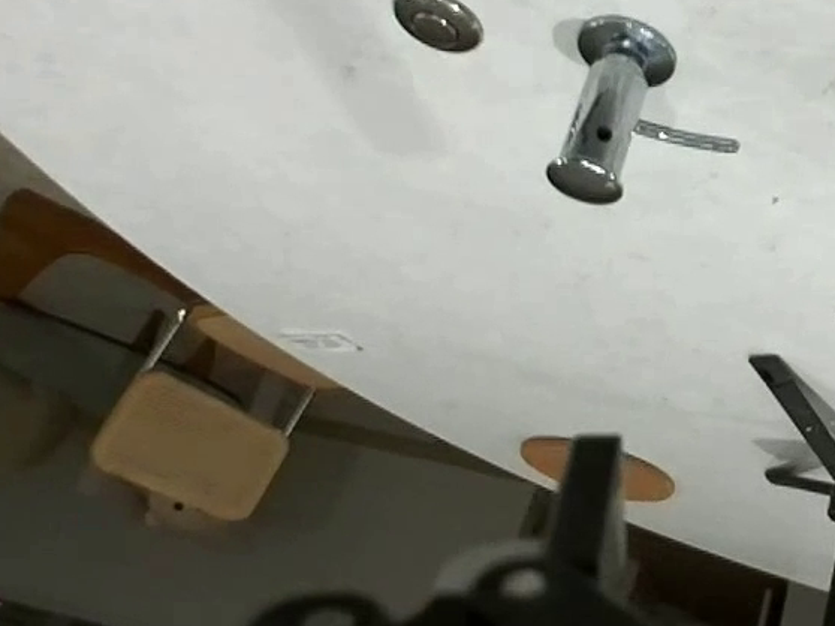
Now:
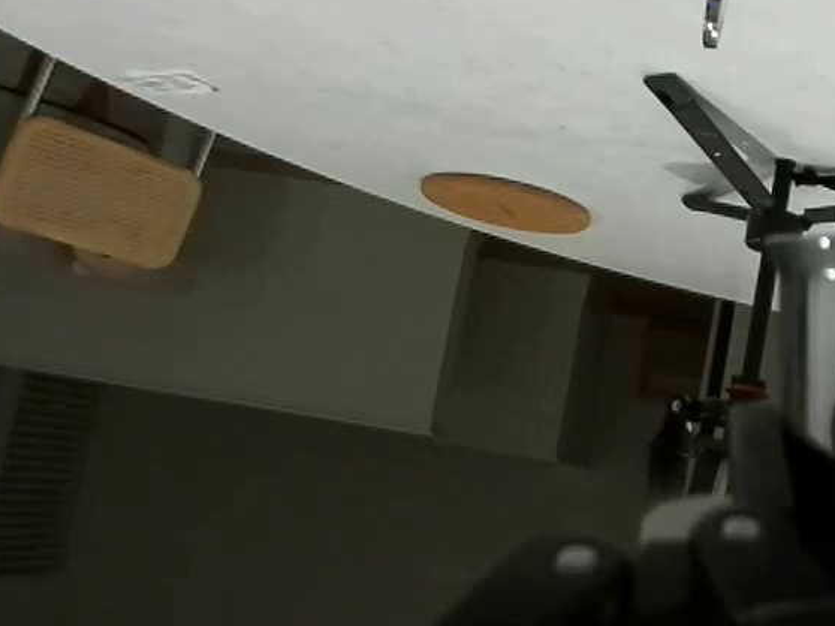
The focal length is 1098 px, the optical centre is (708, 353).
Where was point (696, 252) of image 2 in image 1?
[769, 527]
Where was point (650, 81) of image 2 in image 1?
[754, 360]
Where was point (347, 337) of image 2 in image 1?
[395, 606]
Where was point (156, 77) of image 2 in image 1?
[309, 335]
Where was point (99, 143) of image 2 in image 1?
[204, 399]
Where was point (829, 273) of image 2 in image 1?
out of view
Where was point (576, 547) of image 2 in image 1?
on the gripper
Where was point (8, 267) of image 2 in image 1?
[82, 514]
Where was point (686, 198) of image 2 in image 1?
[769, 472]
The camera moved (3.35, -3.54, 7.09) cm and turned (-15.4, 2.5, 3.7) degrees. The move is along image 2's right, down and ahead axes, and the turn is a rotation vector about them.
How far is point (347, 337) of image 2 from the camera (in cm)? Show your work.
In image 1: (395, 606)
Lens distortion: small
With the camera's turn undone = (395, 606) rotated by (15.4, -2.5, -3.7) degrees = (359, 329)
Shift in x = 359 - 347 = 12 px
Pixels from centre = 359 - 708 = -349 px
Depth = (focal length * move right - pixels from centre * move ahead) / shift = (1098 * 3.35 - (-349) * 7.09) / 12 = (3678.3 - (-2474.41)) / 12 = 6152.71 / 12 = 512.7 cm
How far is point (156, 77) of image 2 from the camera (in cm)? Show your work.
In image 1: (309, 335)
Lens distortion: small
With the camera's turn undone = (309, 335) rotated by (15.4, -2.5, -3.7) degrees = (227, 58)
Shift in x = 227 - 156 = 71 px
Pixels from centre = 227 - 708 = -481 px
Depth = (focal length * move right - pixels from centre * move ahead) / shift = (1098 * 3.35 - (-481) * 7.09) / 71 = (3678.3 - (-3410.29)) / 71 = 7088.59 / 71 = 99.8 cm
